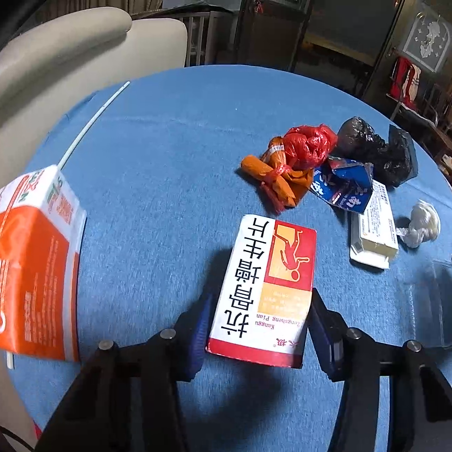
Question: If you kept only the pixel columns with index above width / 2, would the blue wrapper still be visible?
A) no
B) yes
Answer: B

Question: Of the left or right border of the picture, which does the blue wrapper sit nearer to?
A) right
B) left
Answer: A

